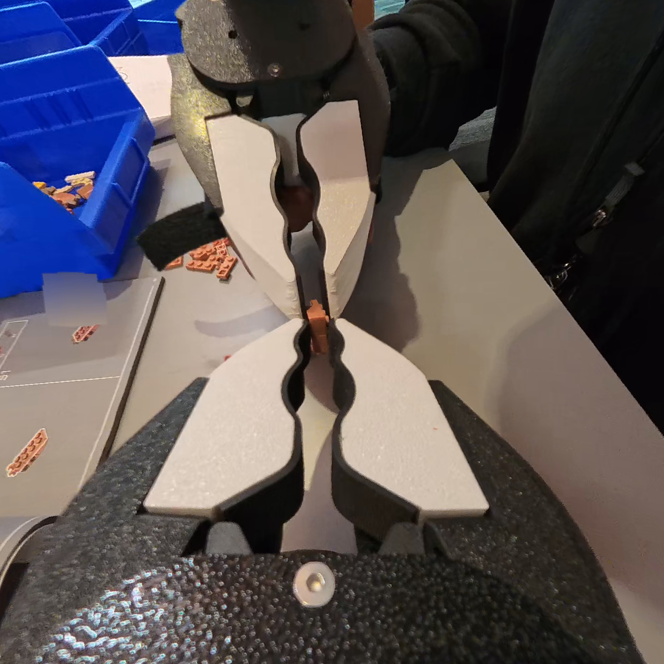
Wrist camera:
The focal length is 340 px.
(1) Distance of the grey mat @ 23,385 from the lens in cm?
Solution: 22.1
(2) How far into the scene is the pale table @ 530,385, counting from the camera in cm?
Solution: 18.9
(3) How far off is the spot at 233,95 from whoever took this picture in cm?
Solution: 15.4
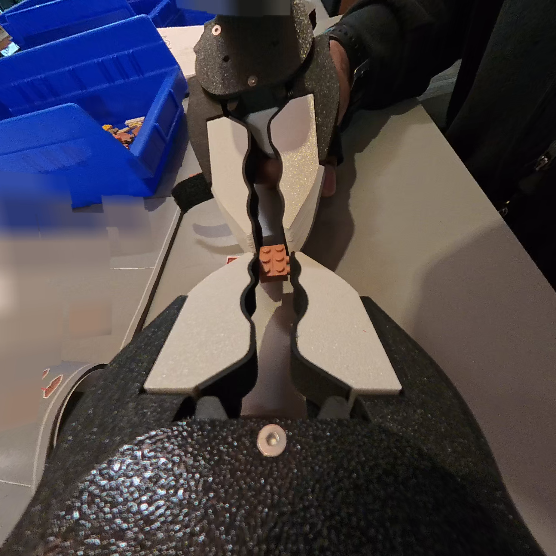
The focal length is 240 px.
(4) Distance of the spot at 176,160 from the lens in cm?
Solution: 30.4
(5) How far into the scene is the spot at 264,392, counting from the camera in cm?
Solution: 15.4
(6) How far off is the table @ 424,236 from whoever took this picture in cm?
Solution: 18.7
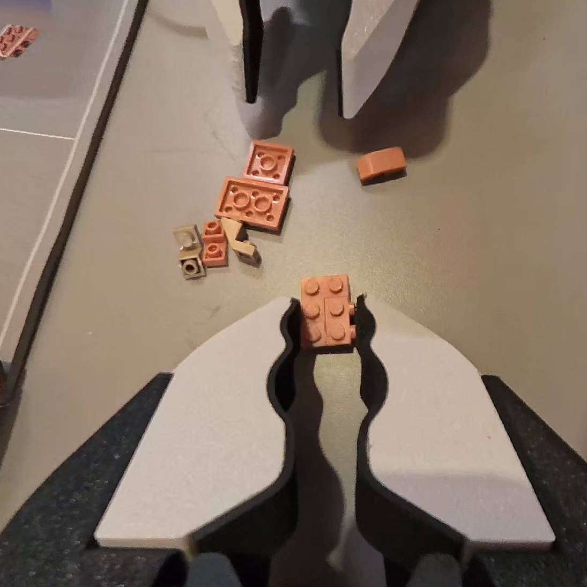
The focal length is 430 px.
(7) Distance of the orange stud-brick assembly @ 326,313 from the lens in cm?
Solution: 14.3
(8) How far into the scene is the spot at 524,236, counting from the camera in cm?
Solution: 14.6
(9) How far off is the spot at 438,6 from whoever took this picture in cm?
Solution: 18.2
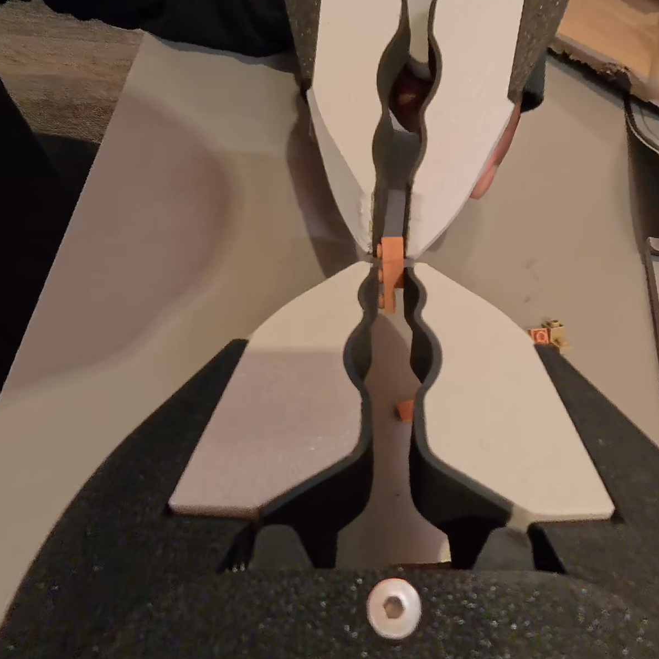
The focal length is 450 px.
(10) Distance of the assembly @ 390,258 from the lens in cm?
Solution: 13.6
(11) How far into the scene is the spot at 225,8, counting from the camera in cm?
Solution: 25.3
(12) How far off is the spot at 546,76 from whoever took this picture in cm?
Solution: 26.7
